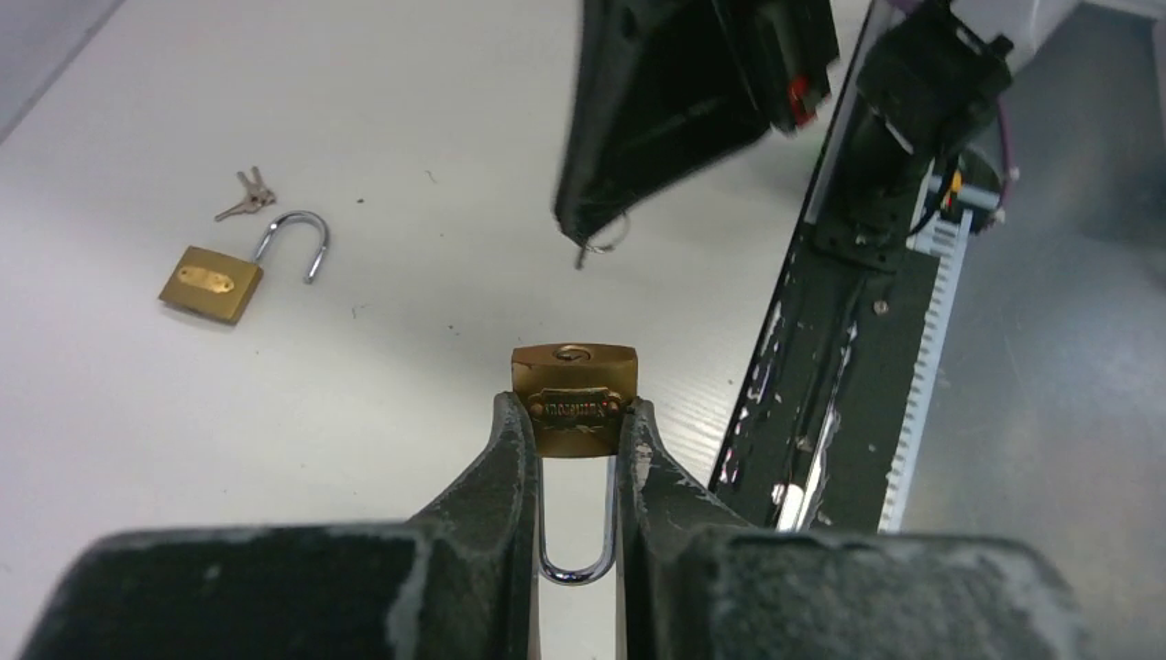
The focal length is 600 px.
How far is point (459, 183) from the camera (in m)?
0.516
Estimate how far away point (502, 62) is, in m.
0.559
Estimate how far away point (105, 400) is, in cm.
46.1
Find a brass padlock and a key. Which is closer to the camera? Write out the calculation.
Brass padlock: pixel (572, 378), depth ~ 13.6 cm
Key: pixel (256, 193), depth ~ 51.8 cm
Comparison: 13.6 < 51.8
Closer to the camera: brass padlock
